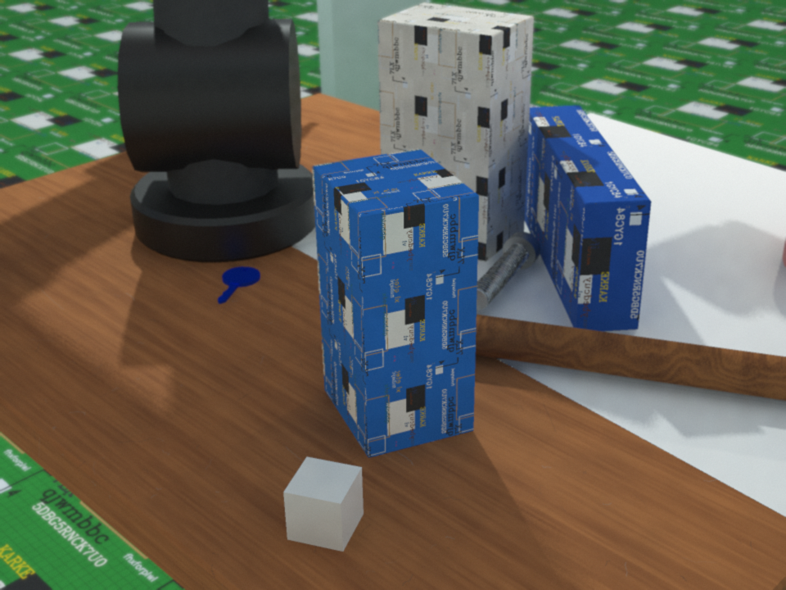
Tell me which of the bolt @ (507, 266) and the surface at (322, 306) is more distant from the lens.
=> the bolt @ (507, 266)
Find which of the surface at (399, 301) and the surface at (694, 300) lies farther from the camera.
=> the surface at (694, 300)
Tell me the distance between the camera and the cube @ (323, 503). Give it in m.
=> roughly 0.491 metres
